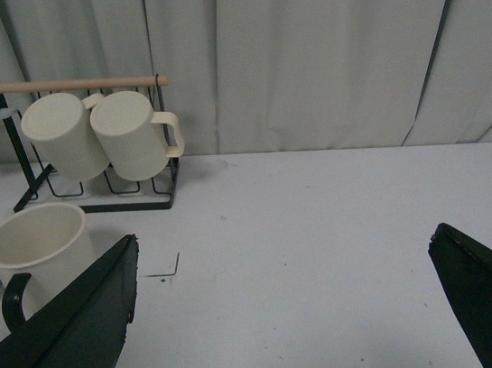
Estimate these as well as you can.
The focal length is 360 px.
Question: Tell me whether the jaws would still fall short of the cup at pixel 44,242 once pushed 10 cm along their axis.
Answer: Yes.

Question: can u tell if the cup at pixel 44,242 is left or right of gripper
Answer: Left, I think.

